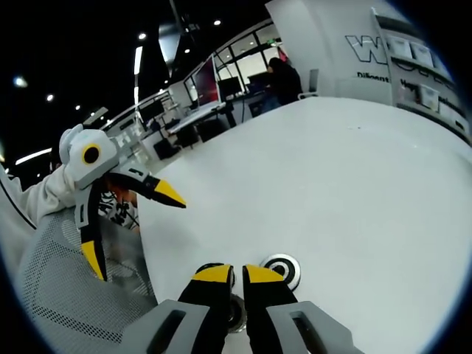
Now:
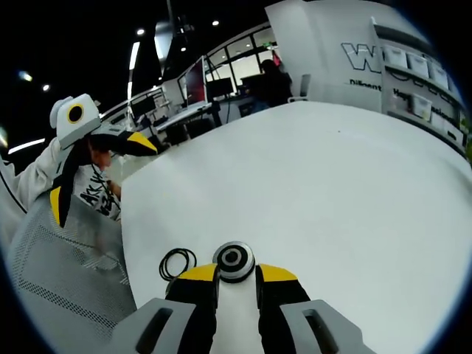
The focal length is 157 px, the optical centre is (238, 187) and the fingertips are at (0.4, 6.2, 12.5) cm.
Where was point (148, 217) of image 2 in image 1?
[169, 226]
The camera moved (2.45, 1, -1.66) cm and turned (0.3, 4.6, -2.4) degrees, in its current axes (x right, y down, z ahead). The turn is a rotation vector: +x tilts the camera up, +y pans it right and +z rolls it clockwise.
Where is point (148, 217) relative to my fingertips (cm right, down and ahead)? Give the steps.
Match in image 1: (169, 226)
Lens distortion: too large to triangulate
Estimated depth ≈ 25.4 cm
Right of the camera ≈ -16.7 cm
Down from the camera ≈ 5.6 cm
Offset = (right, down, depth) - fingertips = (-16.7, 5.6, 25.4) - (0.4, 6.2, 12.5) = (-17.1, -0.6, 12.9) cm
Would closing now pinch that exact spot? no
